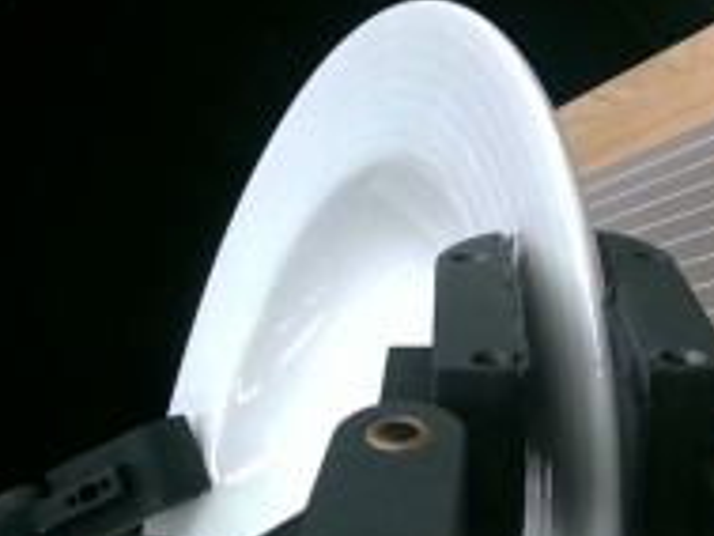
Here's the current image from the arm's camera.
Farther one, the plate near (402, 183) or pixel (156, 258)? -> Pixel (156, 258)
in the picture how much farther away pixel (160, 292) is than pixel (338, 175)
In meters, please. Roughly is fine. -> 1.1 metres
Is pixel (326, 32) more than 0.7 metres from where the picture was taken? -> Yes
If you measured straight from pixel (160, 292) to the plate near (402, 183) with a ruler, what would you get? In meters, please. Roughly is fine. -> 1.1 metres
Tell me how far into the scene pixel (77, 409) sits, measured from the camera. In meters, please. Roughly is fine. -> 1.2 metres
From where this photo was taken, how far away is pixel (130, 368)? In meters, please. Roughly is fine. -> 1.2 metres
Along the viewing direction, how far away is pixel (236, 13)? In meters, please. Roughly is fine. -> 1.4 metres
